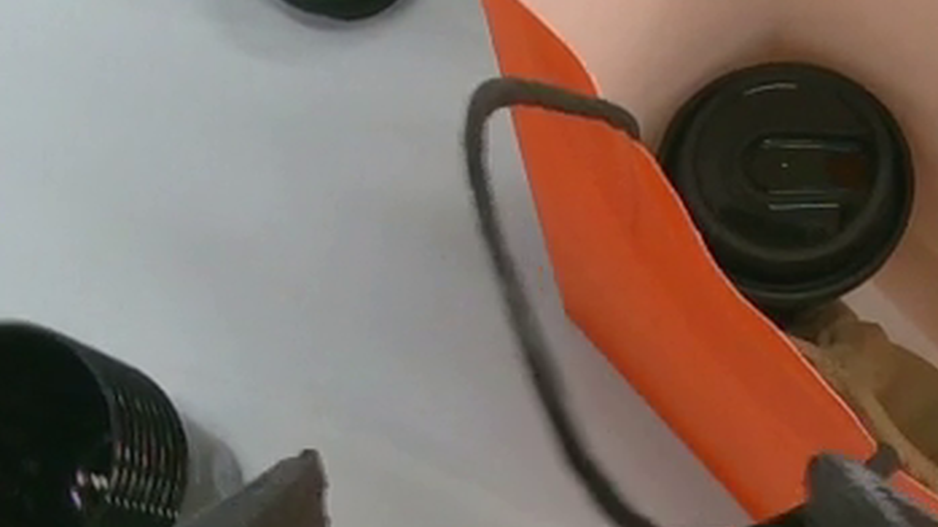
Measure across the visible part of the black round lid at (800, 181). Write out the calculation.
Real size ≈ 8.6 cm
Edges: (734, 71), (860, 281)
Apparent size = sqrt((860 - 734)^2 + (281 - 71)^2) = 245 px
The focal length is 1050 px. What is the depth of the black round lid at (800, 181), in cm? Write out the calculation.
Depth = focal length * real size / apparent size = 1050 * 8.6 / 245 = 36.9 cm
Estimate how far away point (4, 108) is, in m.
0.52
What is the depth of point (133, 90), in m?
0.52
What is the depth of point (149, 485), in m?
0.35
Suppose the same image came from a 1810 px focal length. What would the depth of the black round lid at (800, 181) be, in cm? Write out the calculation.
Depth = focal length * real size / apparent size = 1810 * 8.6 / 245 = 63.5 cm
